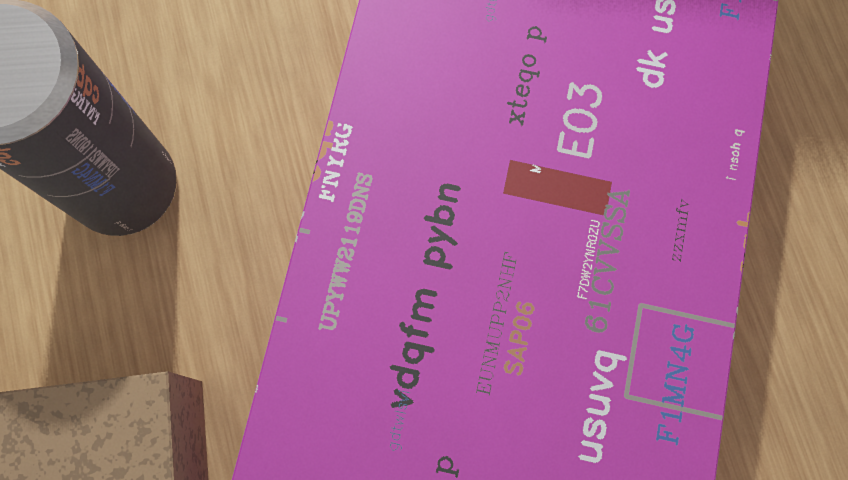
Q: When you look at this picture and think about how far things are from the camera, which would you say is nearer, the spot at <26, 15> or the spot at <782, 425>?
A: the spot at <26, 15>
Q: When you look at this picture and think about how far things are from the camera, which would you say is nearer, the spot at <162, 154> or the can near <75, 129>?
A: the can near <75, 129>
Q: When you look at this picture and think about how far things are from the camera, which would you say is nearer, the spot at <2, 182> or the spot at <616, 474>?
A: the spot at <616, 474>
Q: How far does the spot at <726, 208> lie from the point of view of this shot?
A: 351 millimetres
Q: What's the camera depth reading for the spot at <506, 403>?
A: 330 millimetres
